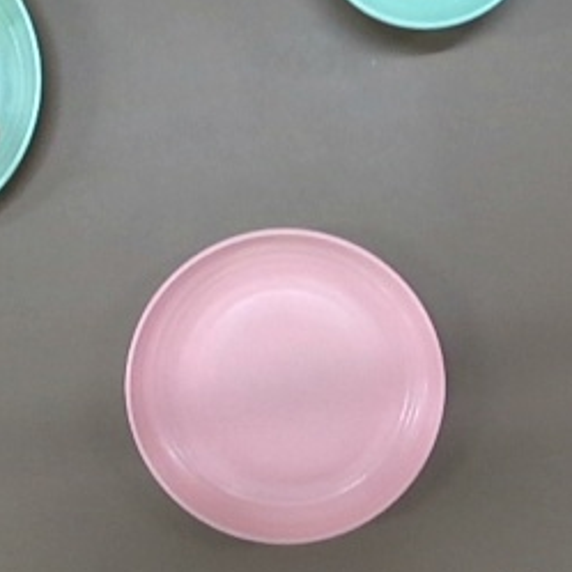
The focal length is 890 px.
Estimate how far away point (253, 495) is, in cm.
57.3
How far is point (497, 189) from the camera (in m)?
0.568
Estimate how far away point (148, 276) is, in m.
0.574
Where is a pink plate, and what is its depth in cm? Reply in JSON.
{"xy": [286, 380], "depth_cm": 57.5}
